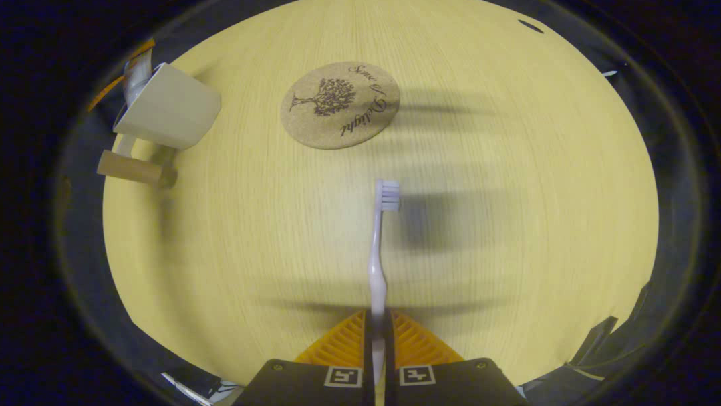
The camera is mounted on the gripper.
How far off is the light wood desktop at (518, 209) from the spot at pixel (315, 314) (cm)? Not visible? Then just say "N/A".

16.7 centimeters

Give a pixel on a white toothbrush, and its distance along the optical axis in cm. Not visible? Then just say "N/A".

(377, 255), 13.1 centimeters

